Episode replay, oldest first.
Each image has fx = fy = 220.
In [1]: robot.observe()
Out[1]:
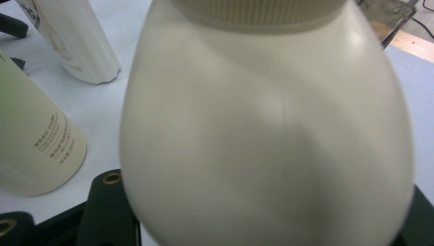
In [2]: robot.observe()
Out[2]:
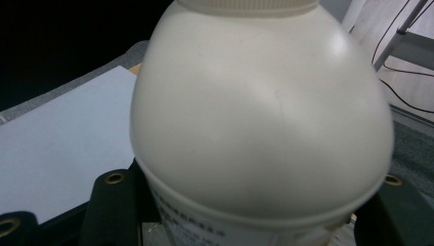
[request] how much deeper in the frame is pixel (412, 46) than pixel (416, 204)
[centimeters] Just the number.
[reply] 105.8
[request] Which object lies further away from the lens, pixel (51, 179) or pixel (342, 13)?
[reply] pixel (342, 13)
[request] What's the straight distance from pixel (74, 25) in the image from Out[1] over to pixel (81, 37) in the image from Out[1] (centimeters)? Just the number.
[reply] 1.4
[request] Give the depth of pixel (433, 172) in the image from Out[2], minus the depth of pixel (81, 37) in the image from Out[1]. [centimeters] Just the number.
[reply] 81.4
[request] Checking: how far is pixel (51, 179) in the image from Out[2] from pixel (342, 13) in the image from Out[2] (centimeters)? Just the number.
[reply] 148.5
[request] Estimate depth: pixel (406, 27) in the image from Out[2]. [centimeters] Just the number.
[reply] 108.9
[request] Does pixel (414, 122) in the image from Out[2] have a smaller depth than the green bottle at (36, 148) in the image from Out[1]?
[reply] no
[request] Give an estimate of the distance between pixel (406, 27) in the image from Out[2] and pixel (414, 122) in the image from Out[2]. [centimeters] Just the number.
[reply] 52.2
